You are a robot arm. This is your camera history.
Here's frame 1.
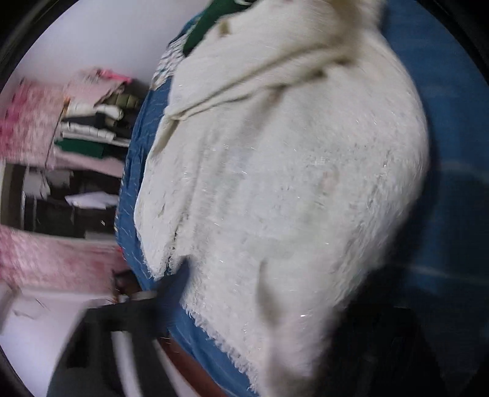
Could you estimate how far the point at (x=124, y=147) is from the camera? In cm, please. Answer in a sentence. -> That's 148 centimetres.
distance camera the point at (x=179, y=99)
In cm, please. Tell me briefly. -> Roughly 31 centimetres from the viewpoint.
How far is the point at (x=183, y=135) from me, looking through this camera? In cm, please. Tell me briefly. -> Looks like 30 centimetres.
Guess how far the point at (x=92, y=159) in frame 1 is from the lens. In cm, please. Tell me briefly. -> Roughly 125 centimetres.
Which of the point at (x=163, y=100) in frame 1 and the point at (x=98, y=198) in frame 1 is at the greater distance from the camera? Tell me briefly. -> the point at (x=98, y=198) in frame 1
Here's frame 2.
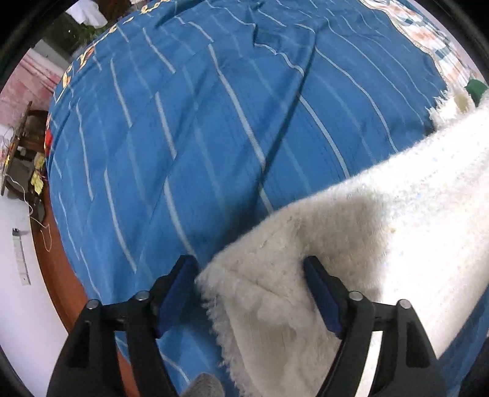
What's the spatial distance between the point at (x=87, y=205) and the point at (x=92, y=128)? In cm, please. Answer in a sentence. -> It's about 8 centimetres.
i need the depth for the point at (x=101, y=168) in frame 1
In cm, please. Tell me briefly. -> About 134 centimetres from the camera.
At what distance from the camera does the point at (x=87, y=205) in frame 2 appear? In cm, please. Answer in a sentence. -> Its depth is about 12 centimetres.
